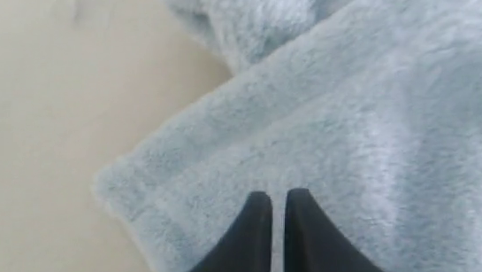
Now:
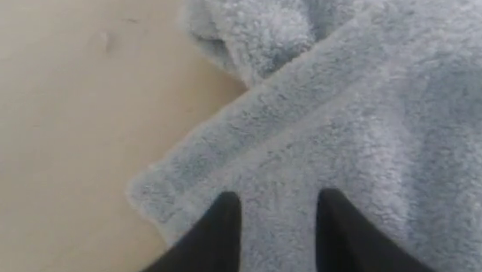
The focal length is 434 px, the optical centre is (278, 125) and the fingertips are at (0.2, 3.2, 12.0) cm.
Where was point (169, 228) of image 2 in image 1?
[137, 226]
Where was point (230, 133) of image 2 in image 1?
[210, 125]
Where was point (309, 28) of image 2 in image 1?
[309, 5]
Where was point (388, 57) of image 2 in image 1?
[398, 43]
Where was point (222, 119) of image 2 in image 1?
[202, 109]
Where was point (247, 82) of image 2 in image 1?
[232, 68]
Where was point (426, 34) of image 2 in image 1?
[444, 18]
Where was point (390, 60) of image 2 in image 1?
[399, 48]
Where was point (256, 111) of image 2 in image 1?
[241, 102]
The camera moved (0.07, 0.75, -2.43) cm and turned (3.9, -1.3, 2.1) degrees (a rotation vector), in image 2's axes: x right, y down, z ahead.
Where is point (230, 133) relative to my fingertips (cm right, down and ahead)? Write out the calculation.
Same point in image 1: (210, 125)
Lens distortion: small
Without the rotation = (210, 125) rotated by (-3.9, 1.3, -2.1) degrees = (220, 157)
Shift in y = 157 − 133 = 24 px
Pixels from centre = 157 − 125 = 32 px
Depth = (focal length × move down − pixels from centre × move ahead) ÷ shift = (434 × 0.75 − 32 × (-2.43)) ÷ 24 = (325.5 − (-77.76)) ÷ 24 = 403.26 ÷ 24 = 16.8 cm
Right of the camera = (x − centre x) × depth ÷ focal length = (230 − 278) × 16.8 ÷ 434 = -1.9 cm
Down from the camera = (y − centre y) × depth ÷ focal length = (133 − 125) × 16.8 ÷ 434 = 0.3 cm
Offset = (right, down, depth) − fingertips = (-1.9, 0.3, 16.8) − (0.2, 3.2, 12.0) = (-2.1, -2.9, 4.8) cm
Between the fingers? no
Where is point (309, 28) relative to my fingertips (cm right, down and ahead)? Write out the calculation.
Same point in image 1: (309, 5)
Lens distortion: small
Without the rotation = (309, 5) rotated by (-3.9, 1.3, -2.1) degrees = (315, 35)
Shift in y = 35 − 28 = 7 px, too small to triangulate
Depth by eye ≈ 16.3 cm
Right of the camera = (x − centre x) × depth ÷ focal length = (309 − 278) × 16.3 ÷ 434 = 1.2 cm
Down from the camera = (y − centre y) × depth ÷ focal length = (28 − 125) × 16.3 ÷ 434 = -3.6 cm
Offset = (right, down, depth) − fingertips = (1.2, -3.6, 16.3) − (0.2, 3.2, 12.0) = (1.0, -6.8, 4.3) cm
Between the fingers? no
